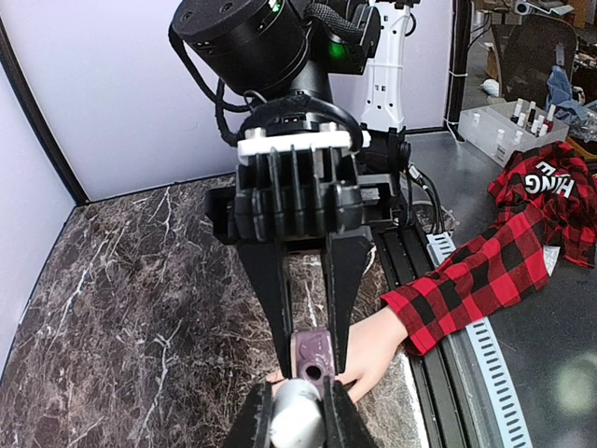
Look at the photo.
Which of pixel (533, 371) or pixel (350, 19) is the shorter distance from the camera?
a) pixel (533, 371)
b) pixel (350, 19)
b
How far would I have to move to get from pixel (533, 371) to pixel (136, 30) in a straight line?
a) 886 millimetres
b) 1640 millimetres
a
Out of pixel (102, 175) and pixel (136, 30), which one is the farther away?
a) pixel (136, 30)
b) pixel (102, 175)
b
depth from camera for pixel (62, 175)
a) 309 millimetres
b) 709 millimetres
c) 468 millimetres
b
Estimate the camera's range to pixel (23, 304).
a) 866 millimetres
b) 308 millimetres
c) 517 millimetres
c
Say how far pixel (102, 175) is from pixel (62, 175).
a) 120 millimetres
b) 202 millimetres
a
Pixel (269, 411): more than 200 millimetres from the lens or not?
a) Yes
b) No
b
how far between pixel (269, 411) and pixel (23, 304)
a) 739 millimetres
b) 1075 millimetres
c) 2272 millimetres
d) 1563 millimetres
a
